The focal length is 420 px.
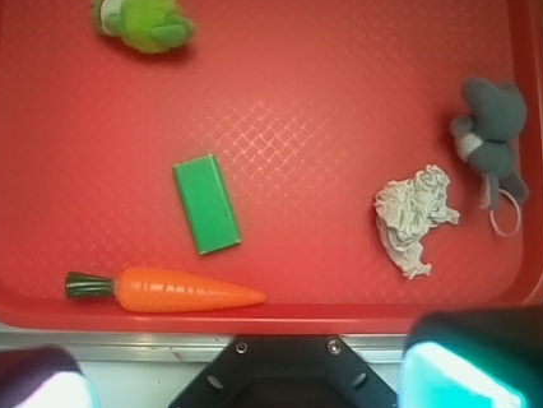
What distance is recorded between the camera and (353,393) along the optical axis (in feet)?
0.832

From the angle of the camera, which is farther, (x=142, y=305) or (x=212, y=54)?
(x=212, y=54)

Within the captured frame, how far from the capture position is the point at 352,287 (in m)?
0.286

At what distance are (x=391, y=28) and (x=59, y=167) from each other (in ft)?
0.841

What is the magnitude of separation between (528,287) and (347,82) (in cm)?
18.8

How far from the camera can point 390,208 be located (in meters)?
0.264

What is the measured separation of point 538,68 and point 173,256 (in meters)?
0.289

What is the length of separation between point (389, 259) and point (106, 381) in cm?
21.1

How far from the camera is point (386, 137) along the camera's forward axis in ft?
0.983

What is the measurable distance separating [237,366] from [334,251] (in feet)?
0.325

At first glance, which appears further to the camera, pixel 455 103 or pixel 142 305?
pixel 455 103

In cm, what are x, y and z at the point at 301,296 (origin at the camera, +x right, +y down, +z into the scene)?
(2.0, 6.2, 28.3)

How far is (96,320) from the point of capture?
261 mm

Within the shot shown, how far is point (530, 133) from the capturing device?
297 mm

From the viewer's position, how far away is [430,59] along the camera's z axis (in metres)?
0.308

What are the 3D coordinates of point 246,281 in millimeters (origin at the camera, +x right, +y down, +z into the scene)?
(-17, 52, 282)

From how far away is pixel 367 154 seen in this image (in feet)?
0.975

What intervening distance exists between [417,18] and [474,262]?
0.591 ft

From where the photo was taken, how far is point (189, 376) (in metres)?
0.276

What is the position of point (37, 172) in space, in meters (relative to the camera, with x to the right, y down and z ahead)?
(-0.162, -0.022, 0.282)
